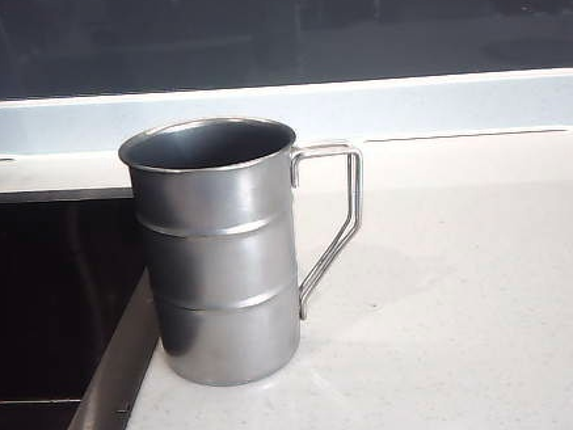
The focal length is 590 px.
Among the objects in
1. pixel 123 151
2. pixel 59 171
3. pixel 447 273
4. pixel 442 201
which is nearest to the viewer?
pixel 123 151

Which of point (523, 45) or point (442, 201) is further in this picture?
point (523, 45)

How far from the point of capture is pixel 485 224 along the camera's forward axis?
1.344ft

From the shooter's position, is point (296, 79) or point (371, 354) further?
point (296, 79)

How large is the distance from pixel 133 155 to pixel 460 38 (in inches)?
16.48

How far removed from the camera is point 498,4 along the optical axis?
56.5cm

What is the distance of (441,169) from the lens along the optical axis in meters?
0.511

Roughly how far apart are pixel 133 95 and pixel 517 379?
453mm

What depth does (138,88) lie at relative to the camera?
0.598 metres

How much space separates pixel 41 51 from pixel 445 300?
1.517 feet

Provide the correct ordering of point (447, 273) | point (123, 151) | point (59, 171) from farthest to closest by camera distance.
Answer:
point (59, 171) → point (447, 273) → point (123, 151)

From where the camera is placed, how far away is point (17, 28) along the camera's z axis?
0.576 meters

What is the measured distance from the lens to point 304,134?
58.7cm

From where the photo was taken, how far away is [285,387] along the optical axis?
265 mm

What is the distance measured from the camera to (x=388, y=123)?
0.582 meters

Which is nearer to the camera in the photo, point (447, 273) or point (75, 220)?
point (447, 273)

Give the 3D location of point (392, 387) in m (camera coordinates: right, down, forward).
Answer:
(0.047, 0.077, 0.262)

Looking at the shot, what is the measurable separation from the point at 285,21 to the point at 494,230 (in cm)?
29.3

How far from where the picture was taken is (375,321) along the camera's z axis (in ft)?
1.015

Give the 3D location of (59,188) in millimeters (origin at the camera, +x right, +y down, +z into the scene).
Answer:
(-195, -23, 514)

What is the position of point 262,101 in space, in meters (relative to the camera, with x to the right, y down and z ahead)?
(-0.023, -0.108, 0.576)

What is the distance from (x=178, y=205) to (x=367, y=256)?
175mm

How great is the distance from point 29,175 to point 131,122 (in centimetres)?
10.7
